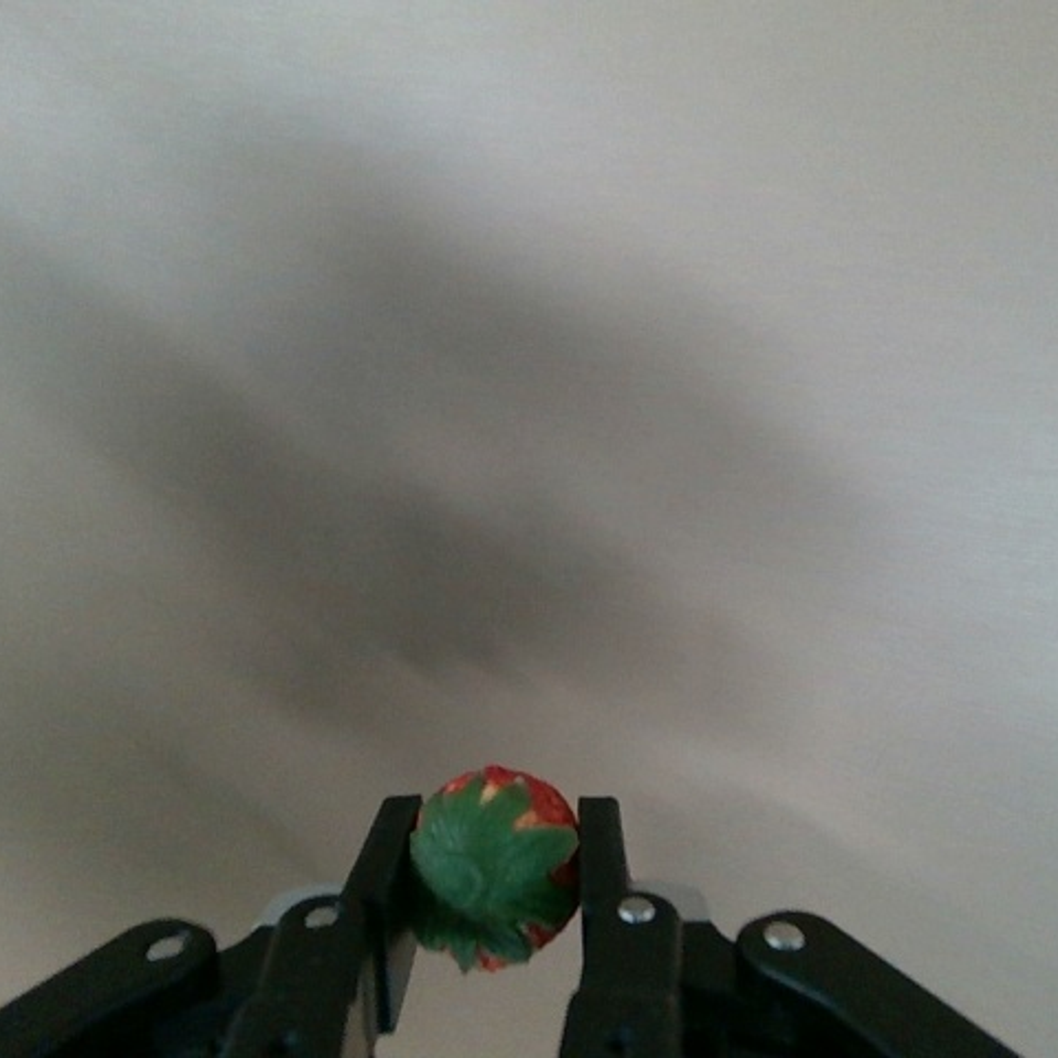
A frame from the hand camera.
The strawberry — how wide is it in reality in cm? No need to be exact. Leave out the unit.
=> 3
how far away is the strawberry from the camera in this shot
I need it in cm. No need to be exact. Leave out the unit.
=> 13
